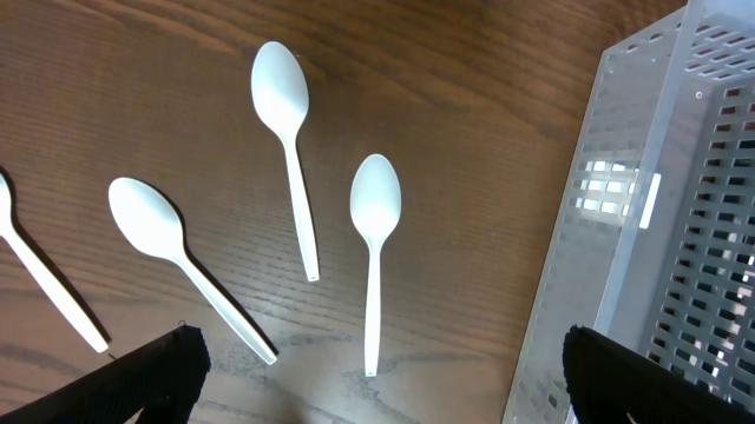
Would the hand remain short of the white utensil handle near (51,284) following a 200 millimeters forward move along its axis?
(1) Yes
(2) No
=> (2)
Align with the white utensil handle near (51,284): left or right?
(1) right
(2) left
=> (2)
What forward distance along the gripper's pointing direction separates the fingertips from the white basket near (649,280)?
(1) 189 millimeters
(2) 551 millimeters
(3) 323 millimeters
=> (1)
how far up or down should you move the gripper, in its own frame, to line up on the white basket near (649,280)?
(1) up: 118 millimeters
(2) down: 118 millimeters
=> (2)
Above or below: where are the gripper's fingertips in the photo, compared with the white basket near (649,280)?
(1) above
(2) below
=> (2)
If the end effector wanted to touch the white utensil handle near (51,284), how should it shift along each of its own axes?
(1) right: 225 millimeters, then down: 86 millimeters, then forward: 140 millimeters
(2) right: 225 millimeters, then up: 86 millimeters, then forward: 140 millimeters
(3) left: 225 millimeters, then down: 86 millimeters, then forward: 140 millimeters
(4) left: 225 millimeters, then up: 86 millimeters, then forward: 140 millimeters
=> (3)
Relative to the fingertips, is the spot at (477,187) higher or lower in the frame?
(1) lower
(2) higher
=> (2)
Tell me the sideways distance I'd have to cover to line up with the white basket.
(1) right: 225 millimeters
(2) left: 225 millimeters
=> (1)
